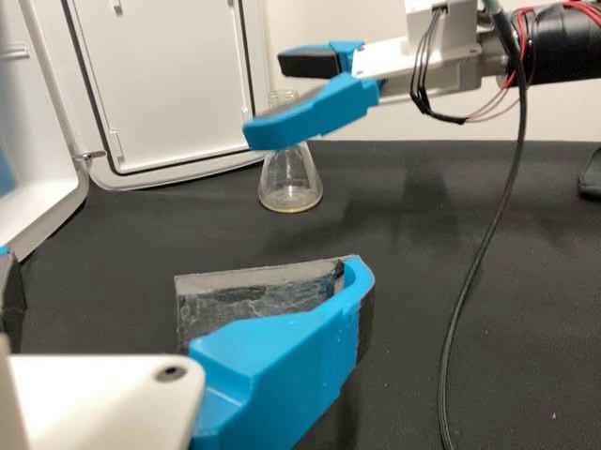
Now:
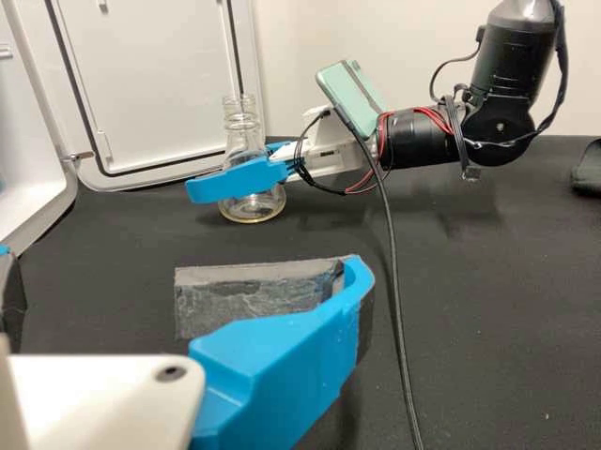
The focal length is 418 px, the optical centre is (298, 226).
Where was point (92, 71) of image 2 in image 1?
[106, 72]
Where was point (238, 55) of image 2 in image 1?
[249, 58]
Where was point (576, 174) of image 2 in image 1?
[583, 180]
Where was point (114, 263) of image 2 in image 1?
[125, 261]
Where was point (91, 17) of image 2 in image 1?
[106, 18]
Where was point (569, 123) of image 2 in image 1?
[577, 128]
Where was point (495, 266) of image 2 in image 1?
[503, 269]
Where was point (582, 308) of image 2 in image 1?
[590, 311]
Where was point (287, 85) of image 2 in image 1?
[296, 88]
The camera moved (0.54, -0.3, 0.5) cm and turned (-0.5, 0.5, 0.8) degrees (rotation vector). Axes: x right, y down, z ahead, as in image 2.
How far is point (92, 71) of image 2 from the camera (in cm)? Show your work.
Match in image 1: (106, 72)
Lens distortion: small
Without the rotation = (106, 72) rotated by (0.5, -0.5, -0.8) degrees = (99, 70)
Shift in x = 99 − 92 = 7 px, too small to triangulate
Depth by eye ≈ 51.9 cm
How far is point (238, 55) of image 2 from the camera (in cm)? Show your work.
Match in image 1: (249, 58)
Lens distortion: small
Without the rotation = (249, 58) rotated by (0.5, -0.5, -0.8) degrees = (243, 54)
Shift in x = 243 − 238 = 5 px, too small to triangulate
Depth by eye ≈ 59.4 cm
